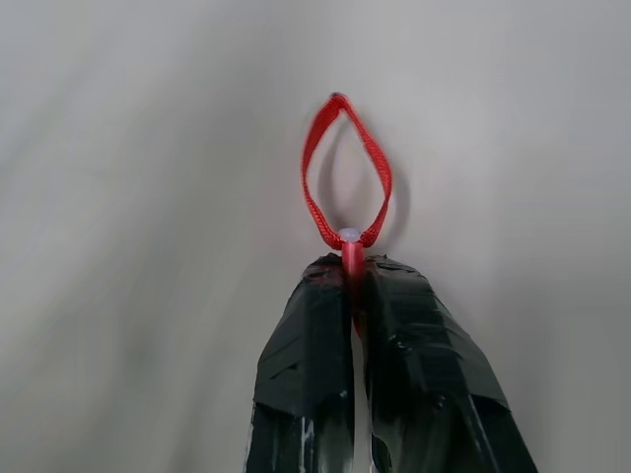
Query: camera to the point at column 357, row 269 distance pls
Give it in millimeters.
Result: Estimated at 90 mm.
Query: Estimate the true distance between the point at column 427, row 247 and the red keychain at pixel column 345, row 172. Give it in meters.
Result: The distance is about 0.03 m.
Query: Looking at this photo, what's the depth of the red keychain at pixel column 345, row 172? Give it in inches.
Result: 5 in from the camera.
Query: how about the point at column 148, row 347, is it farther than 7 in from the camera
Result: No
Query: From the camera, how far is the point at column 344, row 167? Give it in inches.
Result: 5 in.
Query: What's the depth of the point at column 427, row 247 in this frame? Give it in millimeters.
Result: I'd say 107 mm.
